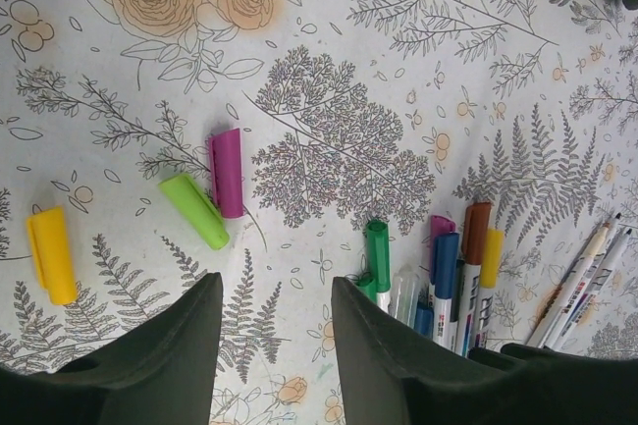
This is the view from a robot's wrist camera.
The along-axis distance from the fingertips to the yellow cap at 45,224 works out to 0.029 metres.
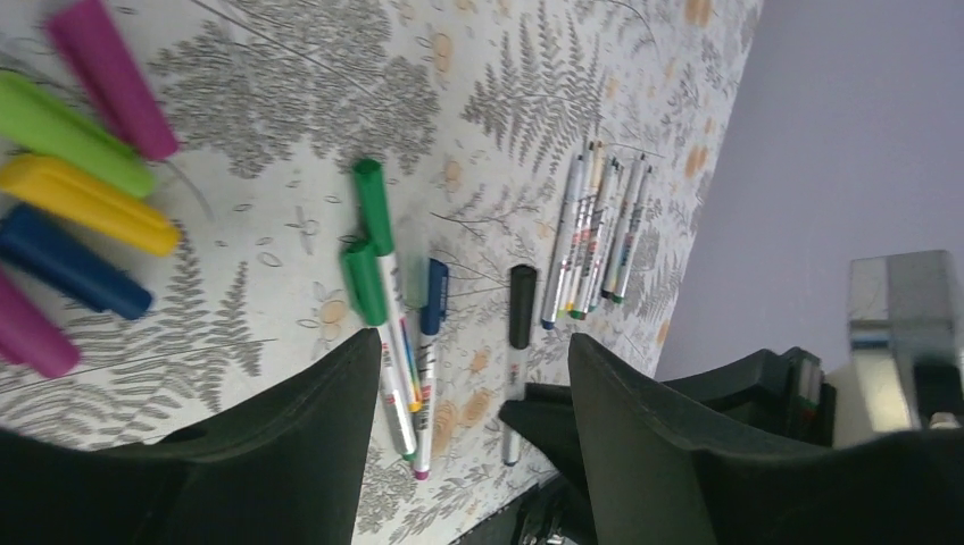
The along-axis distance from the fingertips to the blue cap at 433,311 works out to 0.071 metres.
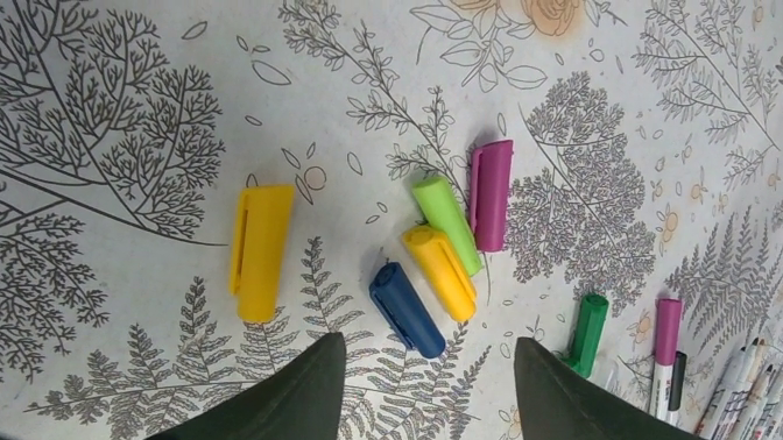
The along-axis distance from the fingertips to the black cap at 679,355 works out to 0.080 metres.
